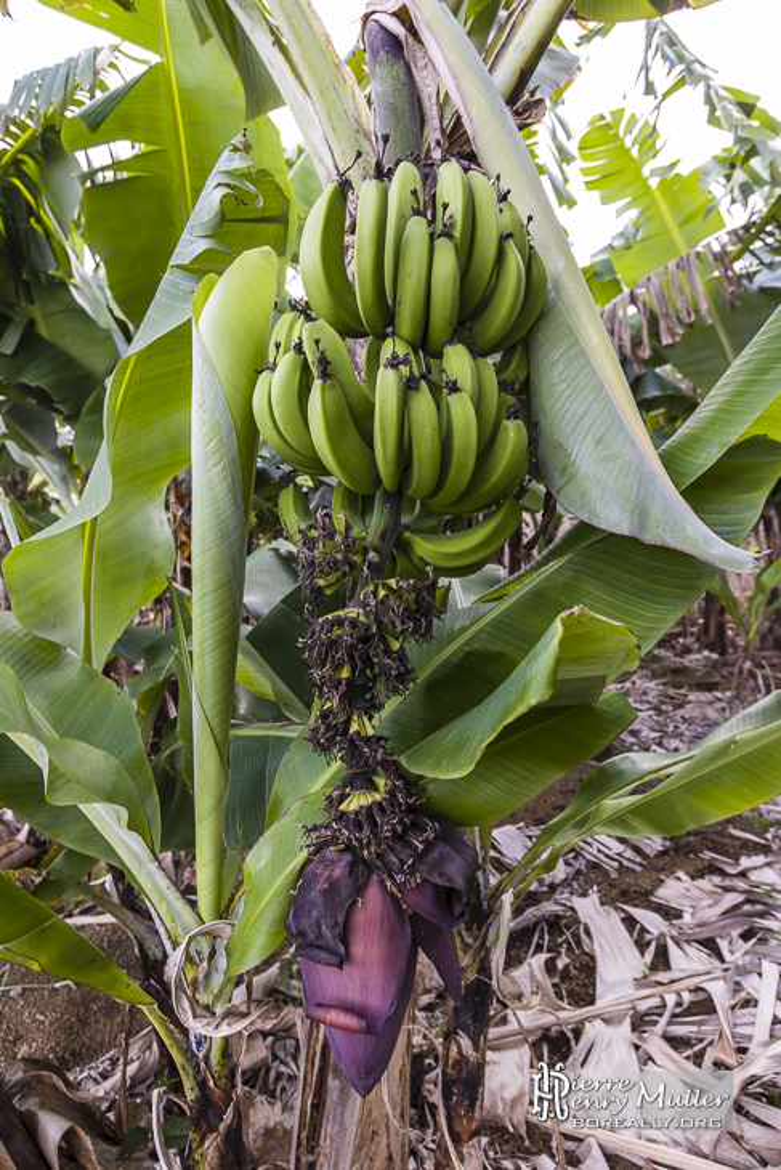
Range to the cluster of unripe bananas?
81.8cm.

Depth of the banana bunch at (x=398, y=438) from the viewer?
The camera is 82.1cm from the banana bunch at (x=398, y=438).

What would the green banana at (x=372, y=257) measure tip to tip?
18.4cm.

